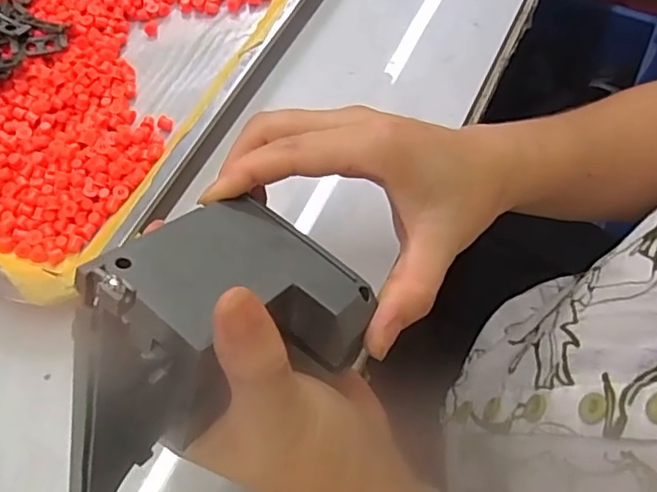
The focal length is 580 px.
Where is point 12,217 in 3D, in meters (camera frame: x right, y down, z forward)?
(-0.185, -0.018, 0.323)

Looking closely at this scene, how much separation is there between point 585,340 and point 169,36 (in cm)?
32.0

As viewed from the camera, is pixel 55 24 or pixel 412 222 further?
pixel 55 24

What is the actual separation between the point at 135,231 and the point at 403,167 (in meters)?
0.164

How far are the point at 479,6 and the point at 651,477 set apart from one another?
0.324 m

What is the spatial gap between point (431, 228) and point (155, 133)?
207mm

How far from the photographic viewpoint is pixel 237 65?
14.09 inches

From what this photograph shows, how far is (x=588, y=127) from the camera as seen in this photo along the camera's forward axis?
326 millimetres

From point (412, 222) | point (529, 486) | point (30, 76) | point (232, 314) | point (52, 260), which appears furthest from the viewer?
point (30, 76)

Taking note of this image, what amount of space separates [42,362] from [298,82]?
0.230 m

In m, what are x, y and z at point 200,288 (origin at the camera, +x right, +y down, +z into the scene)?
(-0.042, 0.013, 0.186)

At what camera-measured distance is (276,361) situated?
0.176 m

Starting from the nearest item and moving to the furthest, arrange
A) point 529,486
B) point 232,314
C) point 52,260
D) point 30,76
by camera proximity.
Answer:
point 232,314 → point 529,486 → point 52,260 → point 30,76

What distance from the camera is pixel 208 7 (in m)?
0.396

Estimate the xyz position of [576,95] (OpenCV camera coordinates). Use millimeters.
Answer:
(450, -283, 1077)

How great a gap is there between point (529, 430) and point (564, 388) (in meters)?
0.025

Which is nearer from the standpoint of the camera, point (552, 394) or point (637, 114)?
point (552, 394)

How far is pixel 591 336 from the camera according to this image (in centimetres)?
27.1

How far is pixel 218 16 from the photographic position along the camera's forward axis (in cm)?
39.7

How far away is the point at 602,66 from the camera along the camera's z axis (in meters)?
1.057

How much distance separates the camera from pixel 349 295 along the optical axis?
20.9 centimetres

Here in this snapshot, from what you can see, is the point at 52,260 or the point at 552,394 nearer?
the point at 552,394

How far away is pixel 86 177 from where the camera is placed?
0.332 meters
